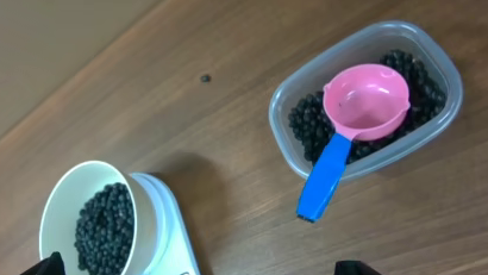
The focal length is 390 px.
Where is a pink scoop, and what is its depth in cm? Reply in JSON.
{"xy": [366, 101], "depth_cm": 37.2}
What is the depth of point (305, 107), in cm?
40.7
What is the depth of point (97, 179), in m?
0.514
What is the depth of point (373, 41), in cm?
36.4
